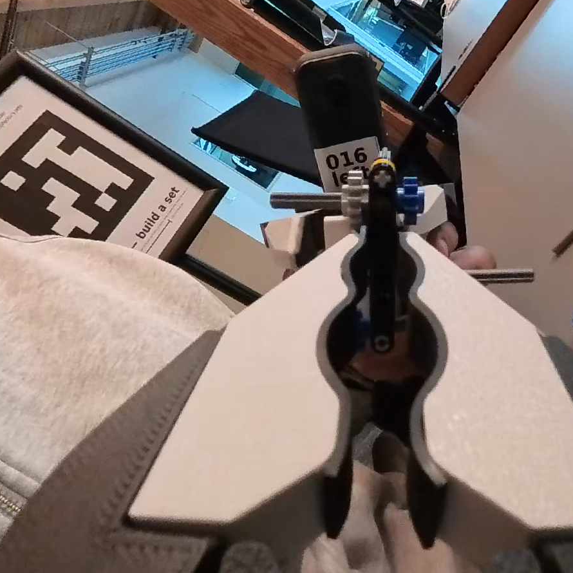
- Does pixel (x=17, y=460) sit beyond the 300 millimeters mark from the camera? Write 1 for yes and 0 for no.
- 0
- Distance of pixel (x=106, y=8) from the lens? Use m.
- I'd estimate 5.189 meters.
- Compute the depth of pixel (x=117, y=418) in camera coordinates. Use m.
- Roughly 0.084 meters.
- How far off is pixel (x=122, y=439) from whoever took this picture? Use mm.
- Roughly 80 millimeters.
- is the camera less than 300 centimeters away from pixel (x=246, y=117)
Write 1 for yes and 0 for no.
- 1
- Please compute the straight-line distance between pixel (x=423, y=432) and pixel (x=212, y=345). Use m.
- Straight line: 0.041 meters.
